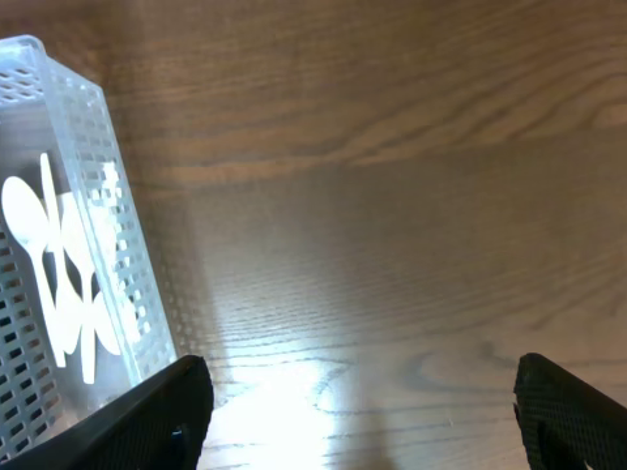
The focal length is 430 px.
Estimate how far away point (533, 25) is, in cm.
36.4
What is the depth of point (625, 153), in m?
0.38
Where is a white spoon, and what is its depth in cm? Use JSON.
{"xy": [76, 250], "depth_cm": 35.3}
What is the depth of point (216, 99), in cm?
35.8
